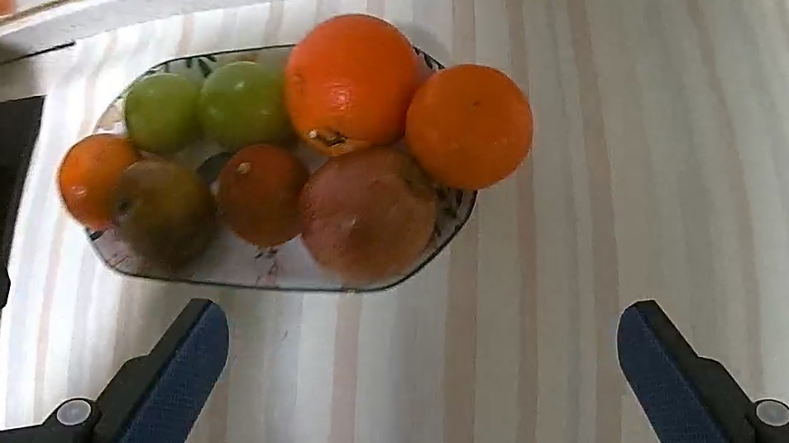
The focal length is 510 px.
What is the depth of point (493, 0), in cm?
34.9
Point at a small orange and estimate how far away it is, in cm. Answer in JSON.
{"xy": [470, 123], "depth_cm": 23.1}
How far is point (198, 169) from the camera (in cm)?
31.5
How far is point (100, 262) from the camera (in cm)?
30.7
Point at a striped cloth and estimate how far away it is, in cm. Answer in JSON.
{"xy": [674, 181], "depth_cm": 28.4}
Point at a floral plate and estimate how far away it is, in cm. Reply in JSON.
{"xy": [454, 227], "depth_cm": 26.4}
